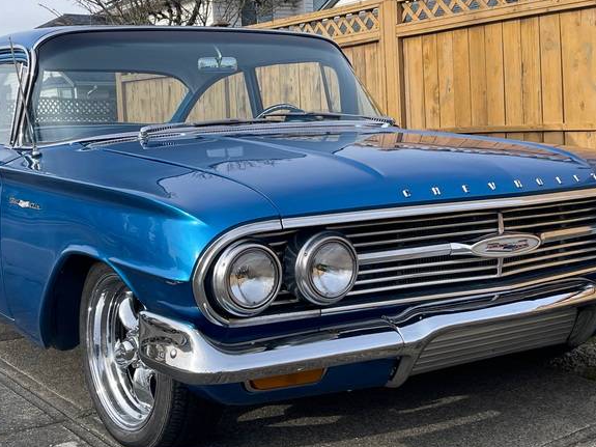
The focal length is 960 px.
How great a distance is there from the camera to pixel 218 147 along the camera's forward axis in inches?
142

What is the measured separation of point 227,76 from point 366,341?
1.83 metres

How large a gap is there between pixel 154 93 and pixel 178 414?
4.99ft

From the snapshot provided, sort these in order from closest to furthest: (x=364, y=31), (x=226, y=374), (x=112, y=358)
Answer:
(x=226, y=374) < (x=112, y=358) < (x=364, y=31)

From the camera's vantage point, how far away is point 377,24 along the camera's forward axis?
7.68 metres

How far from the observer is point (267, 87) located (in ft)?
14.4

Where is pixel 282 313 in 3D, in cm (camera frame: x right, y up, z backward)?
(-5, -27, -288)

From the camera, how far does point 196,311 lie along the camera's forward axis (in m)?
2.80

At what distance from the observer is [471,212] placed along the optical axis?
312 cm

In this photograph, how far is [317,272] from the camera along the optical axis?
113 inches

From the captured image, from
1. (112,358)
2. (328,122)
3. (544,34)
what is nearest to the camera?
(112,358)

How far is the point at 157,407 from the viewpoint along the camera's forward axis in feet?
10.7

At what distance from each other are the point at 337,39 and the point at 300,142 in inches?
181

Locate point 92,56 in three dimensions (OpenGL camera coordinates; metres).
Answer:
(-0.87, 0.71, -4.08)

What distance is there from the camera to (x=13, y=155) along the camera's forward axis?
13.1ft

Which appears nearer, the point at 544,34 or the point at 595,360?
the point at 595,360

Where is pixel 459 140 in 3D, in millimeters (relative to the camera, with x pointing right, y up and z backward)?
(684, 351, -4049)

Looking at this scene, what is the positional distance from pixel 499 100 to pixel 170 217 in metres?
4.25

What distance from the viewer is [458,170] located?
3.24 m

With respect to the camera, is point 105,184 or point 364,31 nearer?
point 105,184

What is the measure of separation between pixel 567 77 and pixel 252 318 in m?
3.95

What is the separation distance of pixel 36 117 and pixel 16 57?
42 cm
